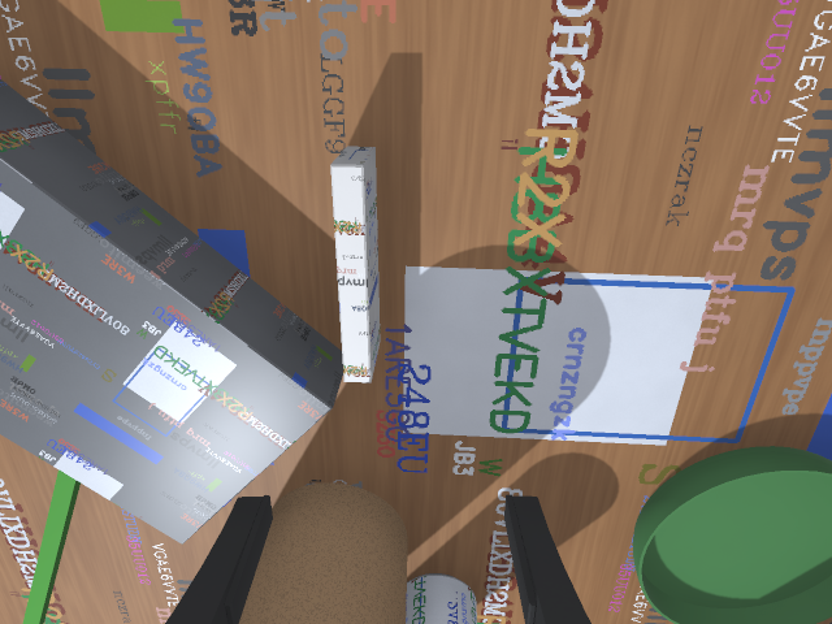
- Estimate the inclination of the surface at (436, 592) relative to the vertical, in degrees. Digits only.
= 0
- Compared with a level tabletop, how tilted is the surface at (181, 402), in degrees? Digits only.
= 0
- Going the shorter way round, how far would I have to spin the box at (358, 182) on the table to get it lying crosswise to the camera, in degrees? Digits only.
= 90
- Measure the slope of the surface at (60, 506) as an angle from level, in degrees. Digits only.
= 1
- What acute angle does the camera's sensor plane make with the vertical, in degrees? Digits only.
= 63
